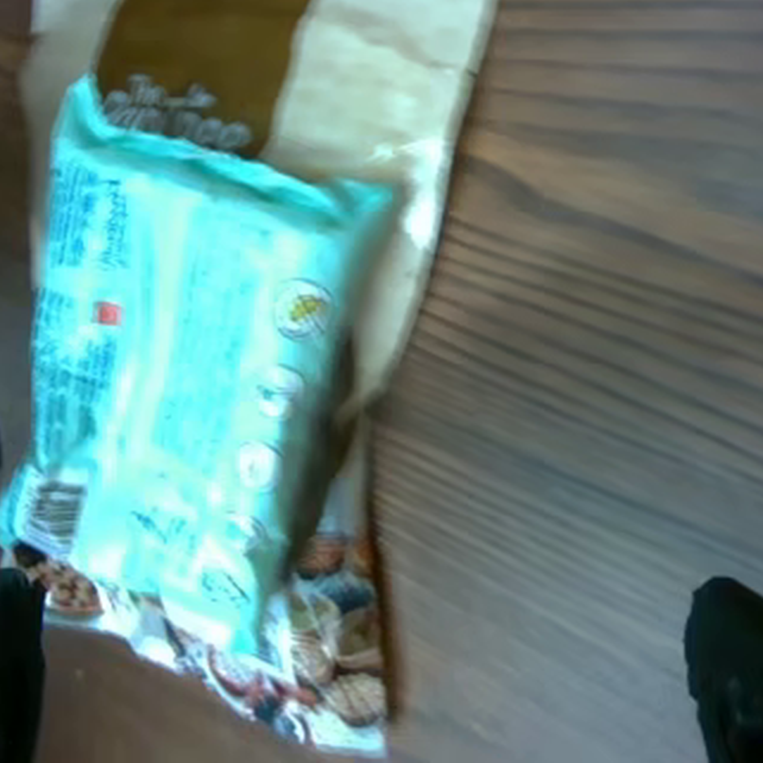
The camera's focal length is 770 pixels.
Query: Lateral shift needed to align the end effector with the green packet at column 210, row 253? A rough figure will do.
Result: left: 4 centimeters
Query: Along the tool's pointing axis, how far past the tip is the green packet? A rough figure will do.
Result: 8 centimeters
